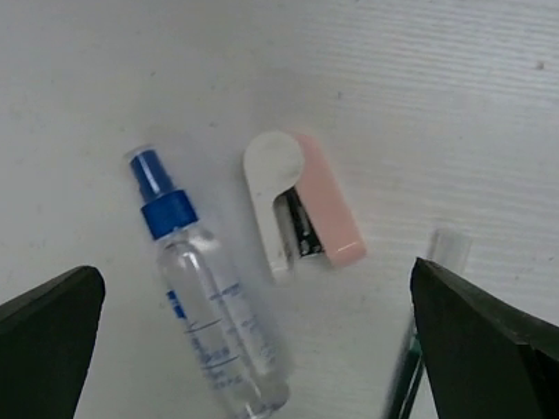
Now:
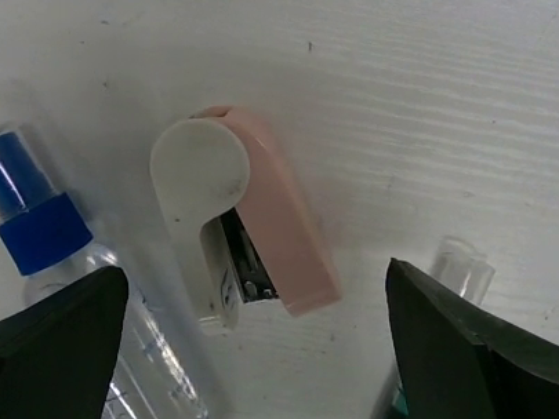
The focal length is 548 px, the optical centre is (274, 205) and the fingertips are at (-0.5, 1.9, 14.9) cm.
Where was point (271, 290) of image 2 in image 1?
[318, 246]
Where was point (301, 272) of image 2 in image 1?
[339, 231]
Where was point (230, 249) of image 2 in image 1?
[292, 218]
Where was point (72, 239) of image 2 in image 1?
[186, 217]
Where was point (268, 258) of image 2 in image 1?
[317, 223]
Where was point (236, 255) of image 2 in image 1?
[295, 223]
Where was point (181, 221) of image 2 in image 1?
[261, 194]
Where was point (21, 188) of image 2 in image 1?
[158, 182]
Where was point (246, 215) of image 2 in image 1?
[302, 193]
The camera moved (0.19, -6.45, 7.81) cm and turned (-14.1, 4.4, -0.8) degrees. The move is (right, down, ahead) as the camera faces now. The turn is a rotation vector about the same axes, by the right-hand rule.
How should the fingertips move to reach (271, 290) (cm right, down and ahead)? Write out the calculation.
In image 1: (318, 246)
Lens distortion: small
With the camera's turn undone = (318, 246) rotated by (14.1, -4.4, 0.8) degrees = (276, 110)
Parallax in y = 110 − 290 = -180 px
Pixels from centre = 110 − 205 = -95 px
Depth = (focal length × move down − pixels from centre × move ahead) / parallax = (548 × (-6.45) − (-95) × 7.81) / (-180) = (-3534.6 − (-741.95)) / (-180) = -2792.65 / (-180) = 15.5 cm
Right of the camera = (x − centre x) × depth / focal length = (271 − 274) × 15.5 / 548 = -0.1 cm
Down from the camera = (y − centre y) × depth / focal length = (290 − 205) × 15.5 / 548 = 2.4 cm
From the fingertips = (right, down, depth) − fingertips = (-0.1, 2.4, 15.5) − (-0.5, 1.9, 14.9) = (0.4, 0.5, 0.6) cm
Is that point where the fingertips would close? yes
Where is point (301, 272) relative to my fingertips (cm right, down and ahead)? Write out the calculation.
In image 1: (339, 231)
Lens distortion: small
With the camera's turn undone = (339, 231) rotated by (14.1, -4.4, 0.8) degrees = (298, 95)
Parallax in y = 95 − 272 = -177 px
Pixels from centre = 95 − 205 = -110 px
Depth = (focal length × move down − pixels from centre × move ahead) / parallax = (548 × (-6.45) − (-110) × 7.81) / (-177) = (-3534.6 − (-859.1)) / (-177) = -2675.5 / (-177) = 15.1 cm
Right of the camera = (x − centre x) × depth / focal length = (301 − 274) × 15.1 / 548 = 0.7 cm
Down from the camera = (y − centre y) × depth / focal length = (272 − 205) × 15.1 / 548 = 1.8 cm
From the fingertips = (right, down, depth) − fingertips = (0.7, 1.8, 15.1) − (-0.5, 1.9, 14.9) = (1.2, -0.1, 0.2) cm
Is that point where the fingertips would close? yes
